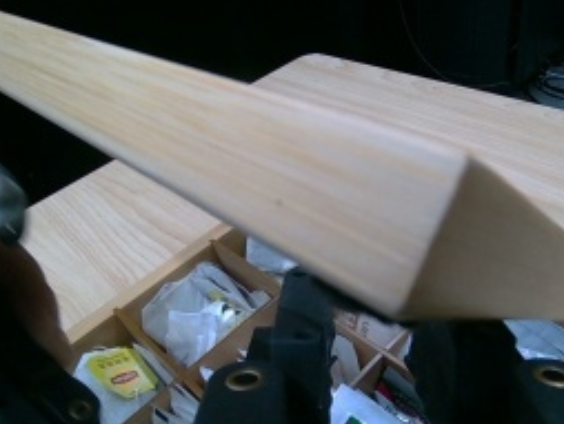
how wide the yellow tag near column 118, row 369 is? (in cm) Something like 2.3 cm.
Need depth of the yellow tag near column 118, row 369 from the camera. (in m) Somewhere near 0.254 m.
